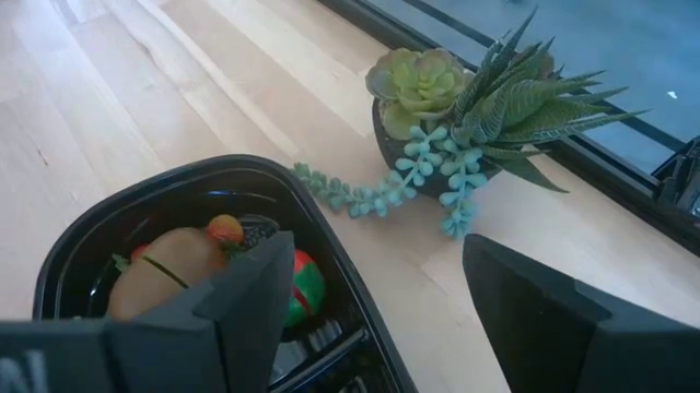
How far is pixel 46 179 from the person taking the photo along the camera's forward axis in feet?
0.920

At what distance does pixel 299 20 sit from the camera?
0.390 m

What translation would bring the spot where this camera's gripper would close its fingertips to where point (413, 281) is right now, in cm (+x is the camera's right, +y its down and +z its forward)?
(3.2, 3.7, 12.3)

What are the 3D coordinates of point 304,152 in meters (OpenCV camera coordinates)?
(-0.036, -0.035, 0.290)

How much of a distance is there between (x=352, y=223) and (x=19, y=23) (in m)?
0.453

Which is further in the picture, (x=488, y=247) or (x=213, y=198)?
(x=213, y=198)

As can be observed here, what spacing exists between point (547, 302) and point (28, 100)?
0.441 m

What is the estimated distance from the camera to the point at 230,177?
0.233m

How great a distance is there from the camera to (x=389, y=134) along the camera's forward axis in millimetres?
224

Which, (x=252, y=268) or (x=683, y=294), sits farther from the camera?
(x=683, y=294)

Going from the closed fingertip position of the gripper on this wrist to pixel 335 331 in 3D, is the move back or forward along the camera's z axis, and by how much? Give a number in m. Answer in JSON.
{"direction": "forward", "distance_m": 0.095}

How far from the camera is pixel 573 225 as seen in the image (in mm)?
252

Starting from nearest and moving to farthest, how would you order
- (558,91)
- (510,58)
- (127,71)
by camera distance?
1. (558,91)
2. (510,58)
3. (127,71)

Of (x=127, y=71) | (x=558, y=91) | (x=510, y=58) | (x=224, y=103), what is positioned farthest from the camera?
(x=127, y=71)

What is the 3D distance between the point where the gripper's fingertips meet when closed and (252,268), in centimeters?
4.4

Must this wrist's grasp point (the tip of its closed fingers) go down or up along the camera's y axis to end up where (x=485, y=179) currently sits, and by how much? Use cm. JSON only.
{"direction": "up", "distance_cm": 2.7}

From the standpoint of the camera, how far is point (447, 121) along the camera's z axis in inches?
8.44

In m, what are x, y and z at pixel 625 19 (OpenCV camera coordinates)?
(1.376, -0.879, 1.759)

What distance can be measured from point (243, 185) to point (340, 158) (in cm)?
8.4

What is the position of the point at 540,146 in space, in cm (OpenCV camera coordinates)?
(15.4, -3.9, 28.5)

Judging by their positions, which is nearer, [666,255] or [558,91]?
[558,91]

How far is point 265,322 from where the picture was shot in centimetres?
8.0

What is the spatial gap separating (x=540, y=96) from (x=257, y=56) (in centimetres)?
28.0

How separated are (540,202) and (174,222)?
25.9 cm

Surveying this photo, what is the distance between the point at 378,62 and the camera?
23.2 centimetres

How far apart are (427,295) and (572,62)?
1.804 m

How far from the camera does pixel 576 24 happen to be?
175.1cm
